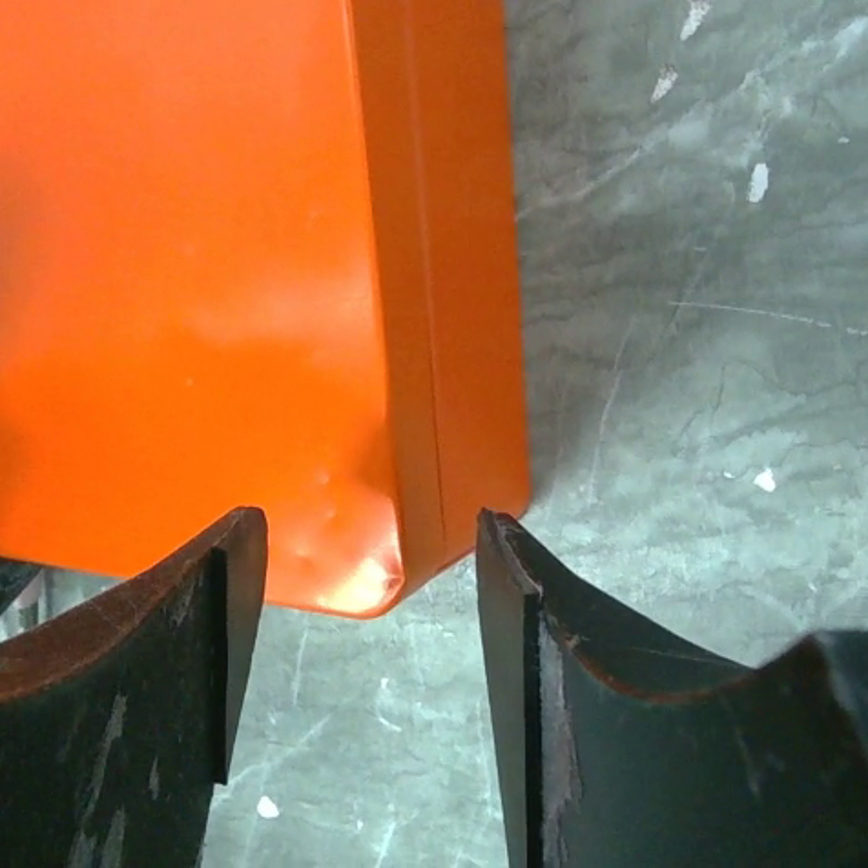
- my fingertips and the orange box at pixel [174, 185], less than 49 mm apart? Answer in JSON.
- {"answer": false}
